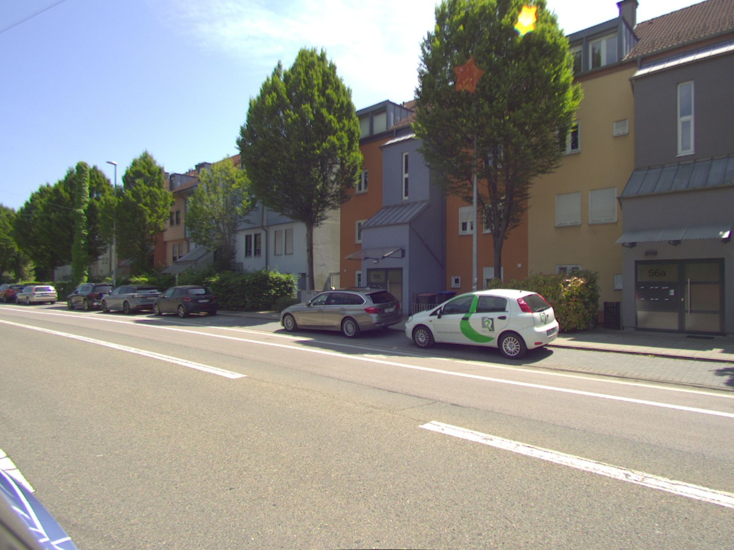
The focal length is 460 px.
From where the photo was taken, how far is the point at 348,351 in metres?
11.8

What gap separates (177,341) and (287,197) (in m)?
11.4

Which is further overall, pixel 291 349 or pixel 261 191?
pixel 261 191

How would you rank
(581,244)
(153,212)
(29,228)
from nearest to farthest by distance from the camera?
(581,244) → (153,212) → (29,228)

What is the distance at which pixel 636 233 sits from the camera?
13178mm

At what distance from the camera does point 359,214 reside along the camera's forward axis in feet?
82.4

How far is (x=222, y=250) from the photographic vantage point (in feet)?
92.0

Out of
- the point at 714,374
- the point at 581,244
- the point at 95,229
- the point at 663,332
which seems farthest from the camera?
the point at 95,229

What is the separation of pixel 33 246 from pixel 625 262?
1952 inches

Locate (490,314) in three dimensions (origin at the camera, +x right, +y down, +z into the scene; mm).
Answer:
(2910, 906, 10605)

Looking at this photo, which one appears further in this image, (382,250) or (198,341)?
(382,250)

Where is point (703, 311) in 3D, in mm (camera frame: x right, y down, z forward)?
(9173, 984, 12103)

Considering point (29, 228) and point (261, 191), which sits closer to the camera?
point (261, 191)

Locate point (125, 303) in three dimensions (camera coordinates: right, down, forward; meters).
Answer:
(-13.02, 1.52, 25.40)

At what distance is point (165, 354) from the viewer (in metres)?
9.83

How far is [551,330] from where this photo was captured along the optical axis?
10.3 m

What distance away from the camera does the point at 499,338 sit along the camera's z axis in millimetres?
10458

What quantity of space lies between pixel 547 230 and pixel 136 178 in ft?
98.8

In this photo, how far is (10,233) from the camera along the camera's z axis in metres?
45.8

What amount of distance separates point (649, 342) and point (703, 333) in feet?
6.21

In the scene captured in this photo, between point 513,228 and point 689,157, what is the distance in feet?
21.7

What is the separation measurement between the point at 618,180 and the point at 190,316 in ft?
62.8

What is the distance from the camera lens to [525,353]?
10120 millimetres
